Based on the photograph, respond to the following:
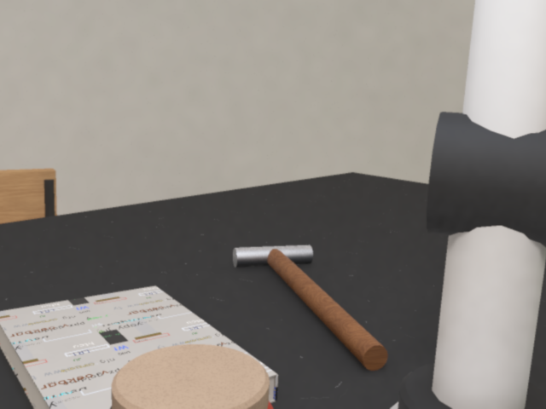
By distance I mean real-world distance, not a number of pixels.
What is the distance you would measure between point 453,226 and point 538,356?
0.279m

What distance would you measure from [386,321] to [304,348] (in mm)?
121

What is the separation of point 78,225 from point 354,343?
624mm

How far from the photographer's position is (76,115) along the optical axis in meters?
2.810

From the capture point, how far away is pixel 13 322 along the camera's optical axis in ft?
1.829

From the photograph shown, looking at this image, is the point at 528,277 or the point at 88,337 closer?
the point at 528,277

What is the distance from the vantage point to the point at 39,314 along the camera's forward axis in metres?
0.577

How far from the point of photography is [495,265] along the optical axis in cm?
37.7

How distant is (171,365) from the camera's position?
291mm

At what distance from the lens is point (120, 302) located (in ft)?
2.026

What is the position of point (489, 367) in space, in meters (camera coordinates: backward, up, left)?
(-0.391, -0.109, -0.144)

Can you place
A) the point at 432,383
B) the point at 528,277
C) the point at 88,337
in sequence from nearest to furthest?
1. the point at 528,277
2. the point at 432,383
3. the point at 88,337

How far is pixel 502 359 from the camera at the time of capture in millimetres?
389

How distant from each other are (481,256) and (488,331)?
0.166ft

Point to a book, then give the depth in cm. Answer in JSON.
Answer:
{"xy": [96, 343], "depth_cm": 52.0}

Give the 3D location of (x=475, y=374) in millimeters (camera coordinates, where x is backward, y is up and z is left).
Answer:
(-395, -115, -137)

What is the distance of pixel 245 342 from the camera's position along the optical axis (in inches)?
23.22

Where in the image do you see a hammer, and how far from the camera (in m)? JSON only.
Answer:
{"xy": [315, 298], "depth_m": 0.656}
